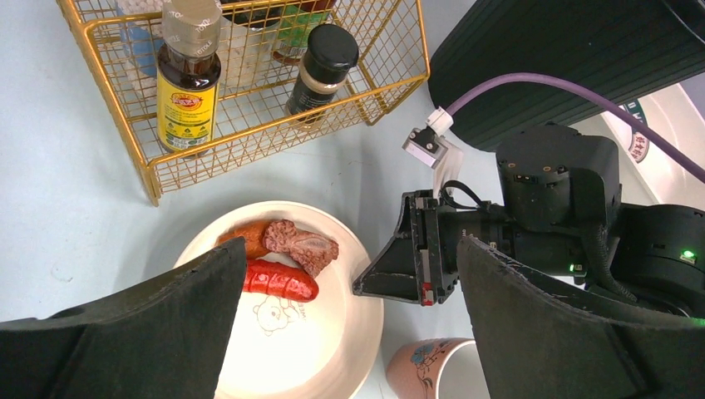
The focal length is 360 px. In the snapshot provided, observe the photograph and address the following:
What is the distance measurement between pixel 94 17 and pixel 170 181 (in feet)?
0.570

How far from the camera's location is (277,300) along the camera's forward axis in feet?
1.122

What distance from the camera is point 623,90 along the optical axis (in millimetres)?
345

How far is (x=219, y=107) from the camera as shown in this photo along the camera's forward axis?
364mm

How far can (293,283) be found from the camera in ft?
1.063

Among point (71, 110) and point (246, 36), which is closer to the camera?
point (246, 36)

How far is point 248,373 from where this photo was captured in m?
0.316

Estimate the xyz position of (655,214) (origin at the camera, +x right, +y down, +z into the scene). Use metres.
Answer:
(0.205, 0.010, 0.241)

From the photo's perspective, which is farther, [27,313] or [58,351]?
[27,313]

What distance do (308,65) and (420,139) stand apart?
0.373ft

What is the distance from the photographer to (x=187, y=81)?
216mm

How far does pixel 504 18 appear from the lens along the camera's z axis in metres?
0.371

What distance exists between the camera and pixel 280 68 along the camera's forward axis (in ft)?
1.193

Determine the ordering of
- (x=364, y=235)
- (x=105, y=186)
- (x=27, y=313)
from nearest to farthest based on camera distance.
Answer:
(x=27, y=313)
(x=105, y=186)
(x=364, y=235)

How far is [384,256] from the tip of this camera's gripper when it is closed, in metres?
0.202

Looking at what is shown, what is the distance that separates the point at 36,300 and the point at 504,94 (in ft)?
1.566

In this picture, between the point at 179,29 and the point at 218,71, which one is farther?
the point at 218,71

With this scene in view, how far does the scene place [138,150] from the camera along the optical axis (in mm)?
217

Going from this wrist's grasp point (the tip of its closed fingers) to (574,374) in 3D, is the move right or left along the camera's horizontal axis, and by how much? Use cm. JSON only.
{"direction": "right", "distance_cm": 4.5}

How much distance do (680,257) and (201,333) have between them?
0.270 metres

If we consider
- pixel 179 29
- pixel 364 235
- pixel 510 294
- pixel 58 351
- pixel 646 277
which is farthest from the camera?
pixel 364 235

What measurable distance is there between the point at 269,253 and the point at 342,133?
16.5 cm

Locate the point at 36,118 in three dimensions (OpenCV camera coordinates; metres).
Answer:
(-0.271, -0.069, 0.301)

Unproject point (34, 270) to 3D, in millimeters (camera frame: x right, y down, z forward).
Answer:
(-249, 55, 275)

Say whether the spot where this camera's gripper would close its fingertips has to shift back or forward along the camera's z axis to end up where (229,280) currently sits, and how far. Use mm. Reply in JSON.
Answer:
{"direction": "back", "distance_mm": 20}

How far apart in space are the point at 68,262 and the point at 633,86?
524 mm

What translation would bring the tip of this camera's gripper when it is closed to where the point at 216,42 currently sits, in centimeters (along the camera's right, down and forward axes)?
(-7.7, -10.8, 5.2)
